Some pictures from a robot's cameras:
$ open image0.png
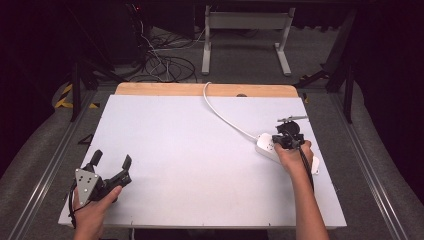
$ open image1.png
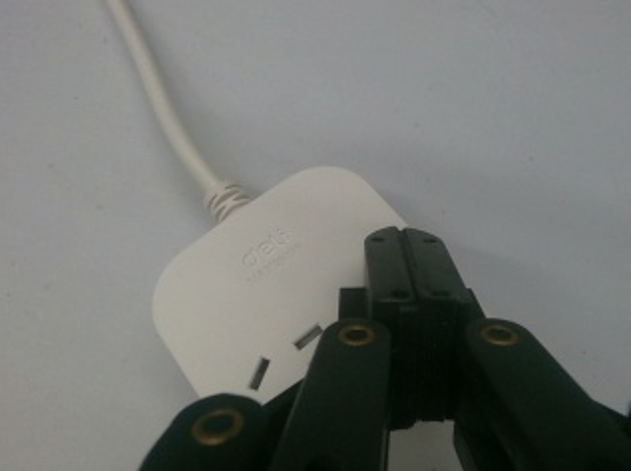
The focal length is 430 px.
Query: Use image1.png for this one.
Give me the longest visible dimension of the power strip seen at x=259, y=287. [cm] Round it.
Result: 7
